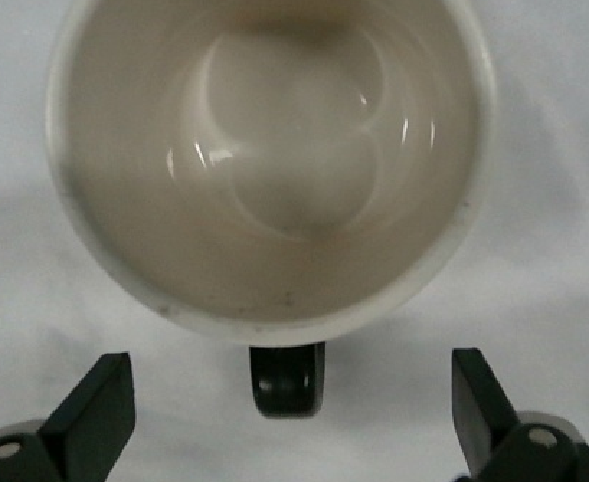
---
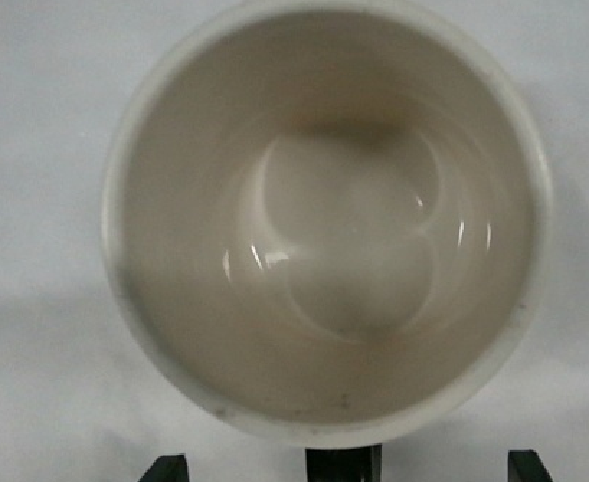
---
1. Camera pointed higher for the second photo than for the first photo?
yes
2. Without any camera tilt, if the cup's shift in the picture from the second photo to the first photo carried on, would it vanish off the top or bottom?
top
